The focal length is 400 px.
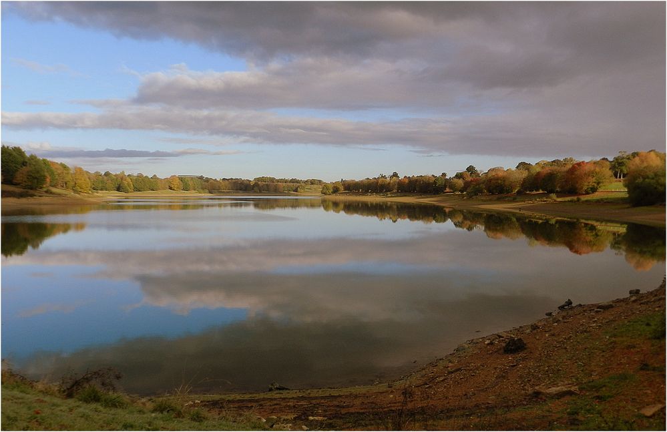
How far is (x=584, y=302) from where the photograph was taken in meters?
15.6

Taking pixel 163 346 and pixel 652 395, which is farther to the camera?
pixel 163 346

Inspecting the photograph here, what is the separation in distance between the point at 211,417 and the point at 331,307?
795 centimetres

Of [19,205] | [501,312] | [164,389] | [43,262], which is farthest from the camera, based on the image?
[19,205]

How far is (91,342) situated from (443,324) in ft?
35.1

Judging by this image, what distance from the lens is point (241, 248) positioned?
28281mm

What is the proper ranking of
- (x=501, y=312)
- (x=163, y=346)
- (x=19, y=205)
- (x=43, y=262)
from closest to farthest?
(x=163, y=346), (x=501, y=312), (x=43, y=262), (x=19, y=205)

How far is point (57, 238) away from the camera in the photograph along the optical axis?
3180cm

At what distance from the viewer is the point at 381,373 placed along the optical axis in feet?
32.4

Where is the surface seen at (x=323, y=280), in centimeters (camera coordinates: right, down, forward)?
(-47, 306, 1894)

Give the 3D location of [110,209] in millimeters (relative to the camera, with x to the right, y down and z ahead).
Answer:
(-39217, -1174, 70562)

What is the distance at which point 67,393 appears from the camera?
7.16 metres

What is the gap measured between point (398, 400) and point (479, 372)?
2.38 metres

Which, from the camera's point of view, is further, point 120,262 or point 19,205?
point 19,205

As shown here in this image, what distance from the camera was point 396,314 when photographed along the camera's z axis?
1404cm

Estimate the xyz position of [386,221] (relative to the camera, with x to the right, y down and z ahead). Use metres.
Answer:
(7.38, 0.74, 55.41)

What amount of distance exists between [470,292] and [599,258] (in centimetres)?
1425

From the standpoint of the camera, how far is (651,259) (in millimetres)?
24359

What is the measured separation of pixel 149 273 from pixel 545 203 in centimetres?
7149

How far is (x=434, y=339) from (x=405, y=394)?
169 inches

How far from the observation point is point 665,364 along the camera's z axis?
736 cm

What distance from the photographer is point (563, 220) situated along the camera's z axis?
53906 millimetres

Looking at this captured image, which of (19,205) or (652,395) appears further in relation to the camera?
(19,205)
